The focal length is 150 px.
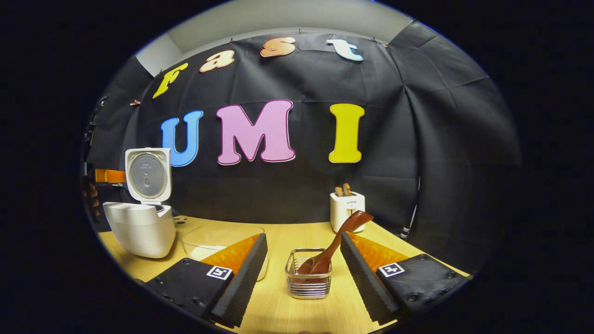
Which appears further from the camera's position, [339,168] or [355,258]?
[339,168]

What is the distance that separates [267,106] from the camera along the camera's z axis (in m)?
0.594

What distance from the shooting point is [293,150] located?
63.4 cm

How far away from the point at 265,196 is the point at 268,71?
712mm

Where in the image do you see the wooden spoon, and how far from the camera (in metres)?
[334,246], 0.200 metres

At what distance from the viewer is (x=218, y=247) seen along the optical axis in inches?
15.84

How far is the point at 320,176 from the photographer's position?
26.41 inches

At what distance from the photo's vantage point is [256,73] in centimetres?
57.9

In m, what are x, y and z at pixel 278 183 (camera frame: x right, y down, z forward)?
(-0.089, 0.062, 0.674)

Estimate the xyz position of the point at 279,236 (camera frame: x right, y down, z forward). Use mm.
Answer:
(-77, 298, 552)

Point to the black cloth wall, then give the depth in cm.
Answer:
(417, 139), 56.1 cm

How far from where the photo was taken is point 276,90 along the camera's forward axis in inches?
23.38

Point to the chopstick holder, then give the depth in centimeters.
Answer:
[308,280], 18.7 centimeters

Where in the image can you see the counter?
(408, 246)

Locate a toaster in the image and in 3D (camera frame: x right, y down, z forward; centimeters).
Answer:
[347,211], at (18.1, 16.5, 51.5)

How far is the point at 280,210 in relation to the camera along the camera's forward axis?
2.323ft

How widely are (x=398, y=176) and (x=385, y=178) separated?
0.225 feet

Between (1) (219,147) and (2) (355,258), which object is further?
(1) (219,147)

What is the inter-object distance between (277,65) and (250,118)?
371mm

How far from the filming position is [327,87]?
0.592 m

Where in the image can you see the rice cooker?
[139, 227]

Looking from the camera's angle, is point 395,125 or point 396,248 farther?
point 395,125

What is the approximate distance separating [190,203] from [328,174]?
0.782 metres
